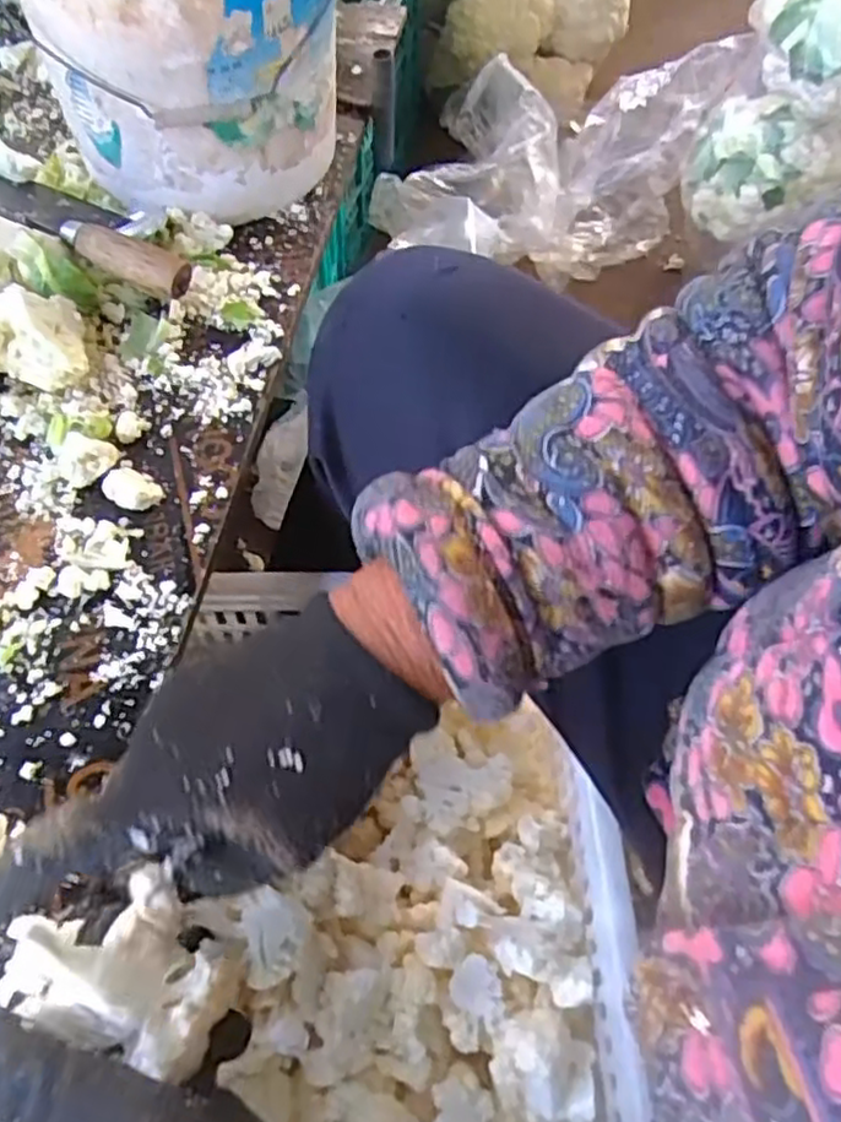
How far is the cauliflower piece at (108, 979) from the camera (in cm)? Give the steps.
Endpoints: (21, 918), (237, 1006)
Actual size ≈ 8.5 cm
Size in pixels = √((237 - 21)² + (1006 - 918)²) = 233 px
Focal length ≈ 830 px
Depth = focal length · actual size / size in pixels = 830 · 8.5 / 233 = 30.3 cm
